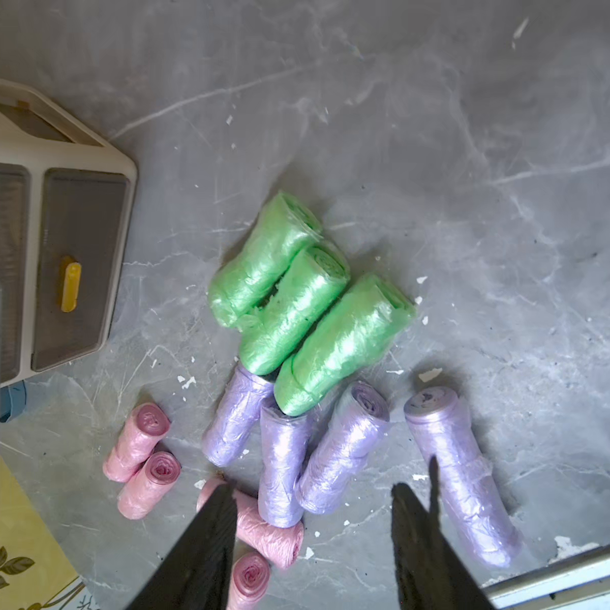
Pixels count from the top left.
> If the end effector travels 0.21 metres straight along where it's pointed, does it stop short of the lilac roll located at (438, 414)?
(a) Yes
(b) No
(b) No
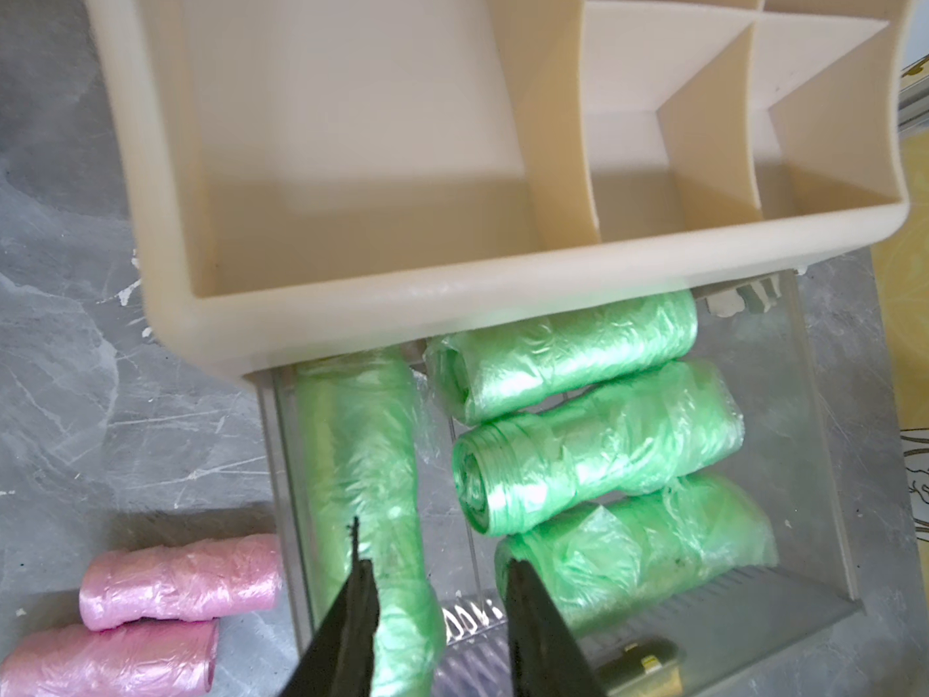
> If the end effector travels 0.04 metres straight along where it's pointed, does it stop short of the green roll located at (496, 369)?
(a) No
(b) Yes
(b) Yes
